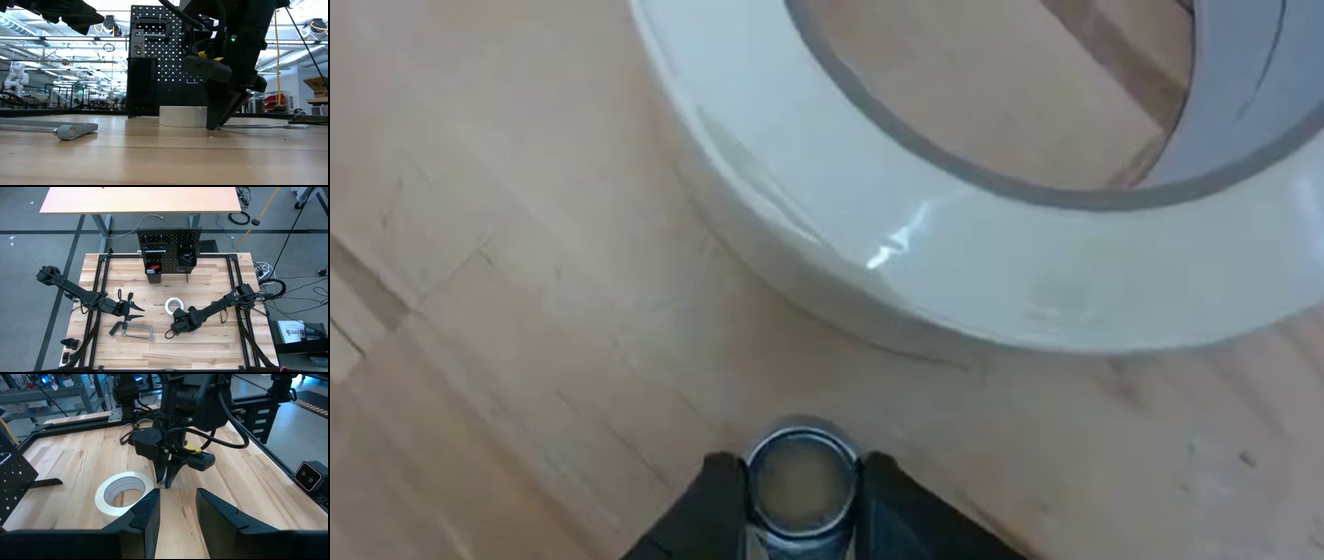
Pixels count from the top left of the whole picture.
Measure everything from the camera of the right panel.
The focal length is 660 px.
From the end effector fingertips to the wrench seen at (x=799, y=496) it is 9 mm.
